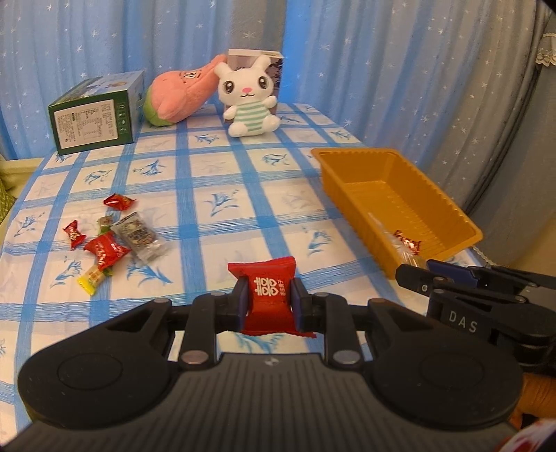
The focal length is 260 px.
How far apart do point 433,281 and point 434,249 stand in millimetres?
290

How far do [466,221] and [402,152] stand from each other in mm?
767

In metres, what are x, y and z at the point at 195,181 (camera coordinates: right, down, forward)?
(-0.131, -0.066, 0.431)

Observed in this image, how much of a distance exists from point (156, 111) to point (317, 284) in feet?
1.692

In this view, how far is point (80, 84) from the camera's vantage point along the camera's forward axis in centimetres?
51.0

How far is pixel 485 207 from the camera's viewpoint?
3.155 ft

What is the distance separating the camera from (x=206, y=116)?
0.658 metres

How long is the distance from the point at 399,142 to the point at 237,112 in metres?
0.766

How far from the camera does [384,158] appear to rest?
0.493 metres

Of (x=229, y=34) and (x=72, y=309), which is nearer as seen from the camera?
(x=72, y=309)

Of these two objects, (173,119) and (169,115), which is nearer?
(169,115)

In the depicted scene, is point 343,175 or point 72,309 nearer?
point 72,309

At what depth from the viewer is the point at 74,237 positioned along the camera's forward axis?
0.289 metres

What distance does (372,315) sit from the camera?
0.088m

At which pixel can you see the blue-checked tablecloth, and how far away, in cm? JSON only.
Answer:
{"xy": [222, 180], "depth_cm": 44.1}

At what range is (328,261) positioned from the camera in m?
0.343

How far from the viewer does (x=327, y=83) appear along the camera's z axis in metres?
0.798

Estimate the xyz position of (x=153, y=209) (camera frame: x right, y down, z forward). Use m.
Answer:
(-0.181, -0.016, 0.371)
